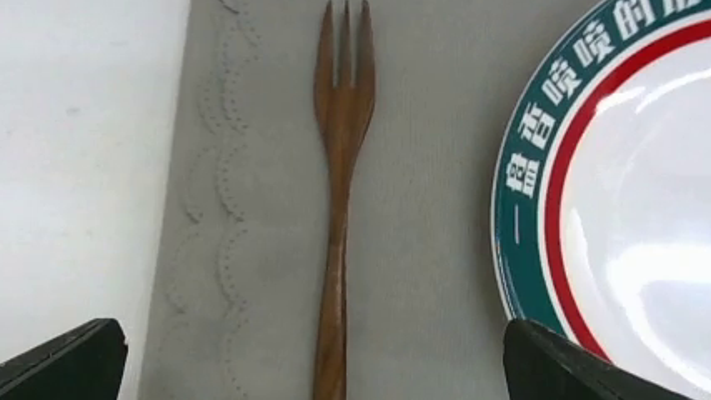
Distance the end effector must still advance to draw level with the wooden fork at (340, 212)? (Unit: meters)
It's 0.088m.

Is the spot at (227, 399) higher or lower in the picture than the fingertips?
In the picture, the spot at (227, 399) appears lower than the fingertips.

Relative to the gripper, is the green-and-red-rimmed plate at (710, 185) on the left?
no

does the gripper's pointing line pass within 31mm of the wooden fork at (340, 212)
no

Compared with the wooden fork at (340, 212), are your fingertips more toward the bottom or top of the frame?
The fingertips are closer to the bottom edge than the wooden fork at (340, 212).

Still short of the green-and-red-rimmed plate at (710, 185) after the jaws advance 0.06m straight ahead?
yes

